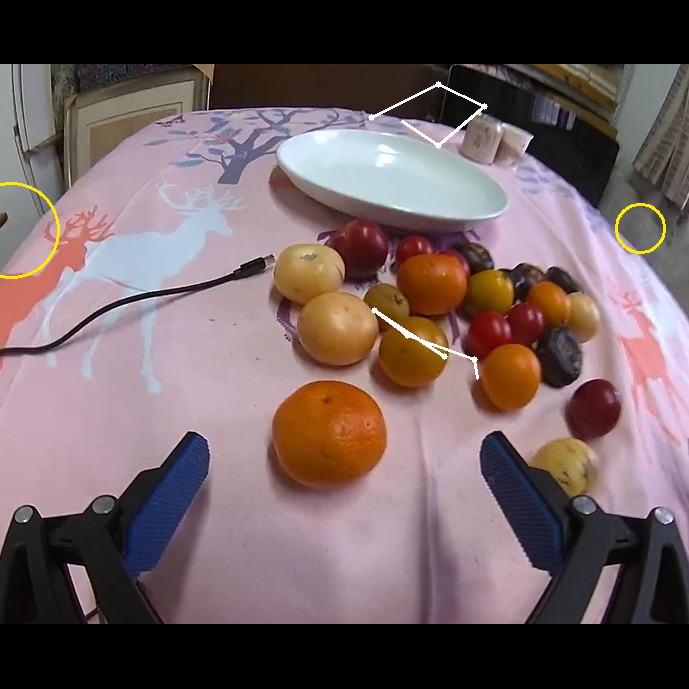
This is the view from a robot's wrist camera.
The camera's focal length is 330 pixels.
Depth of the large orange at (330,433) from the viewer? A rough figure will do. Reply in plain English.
In camera coordinates, the large orange at (330,433) has a depth of 12 cm.
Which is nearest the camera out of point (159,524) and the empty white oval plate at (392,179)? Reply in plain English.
Of point (159,524) and the empty white oval plate at (392,179), the shallower in depth is point (159,524).
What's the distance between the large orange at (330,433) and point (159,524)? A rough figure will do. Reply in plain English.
The direct distance between the large orange at (330,433) and point (159,524) works out to 7 cm.
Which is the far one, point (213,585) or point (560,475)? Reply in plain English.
Of point (213,585) and point (560,475), the more remote from the camera is point (560,475).
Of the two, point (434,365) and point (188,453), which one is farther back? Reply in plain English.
From the camera's viewpoint, the farther of point (434,365) and point (188,453) is point (434,365).
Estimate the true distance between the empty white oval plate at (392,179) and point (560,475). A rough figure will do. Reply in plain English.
Measured point to point, the empty white oval plate at (392,179) and point (560,475) are 34 cm apart.
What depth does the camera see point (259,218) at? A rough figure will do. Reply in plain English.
The picture puts point (259,218) at a depth of 27 cm.
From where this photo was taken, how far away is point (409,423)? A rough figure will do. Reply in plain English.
Point (409,423) is at a depth of 17 cm.
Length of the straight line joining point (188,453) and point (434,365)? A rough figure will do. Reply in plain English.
Point (188,453) and point (434,365) sit about 12 cm from each other.
